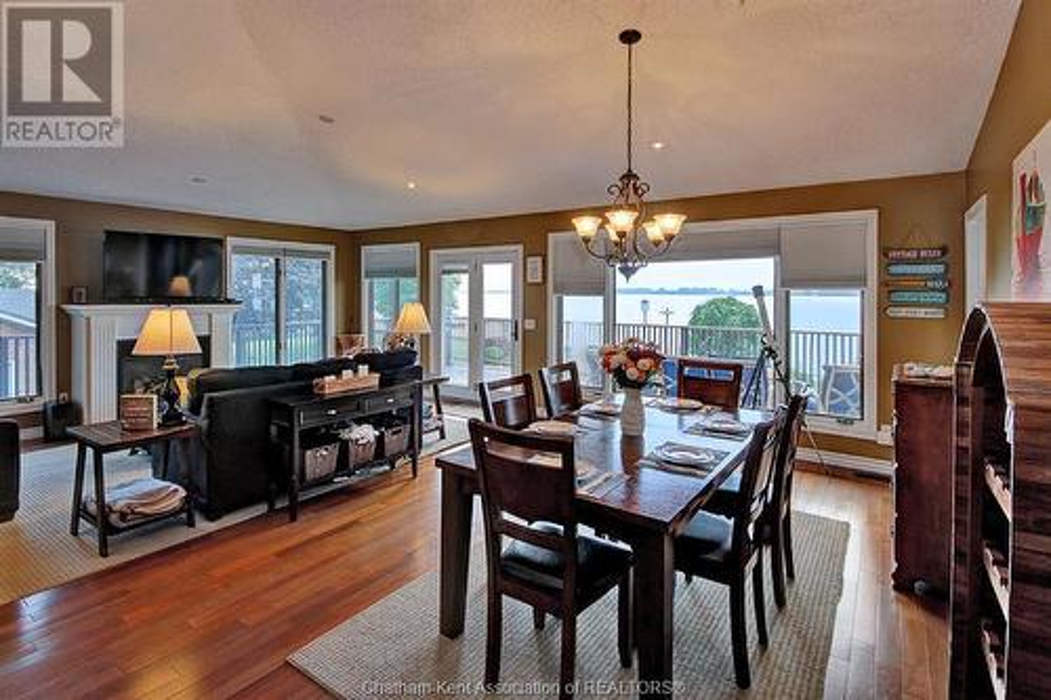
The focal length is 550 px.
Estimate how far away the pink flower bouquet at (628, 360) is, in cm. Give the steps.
Endpoints: (600, 359), (664, 359)
Physical size ≈ 31.6 cm
Apparent size = 664 − 600 = 64 px
Distance = focal length × physical size ÷ apparent size = 550 × 31.6 ÷ 64 = 271.6 cm
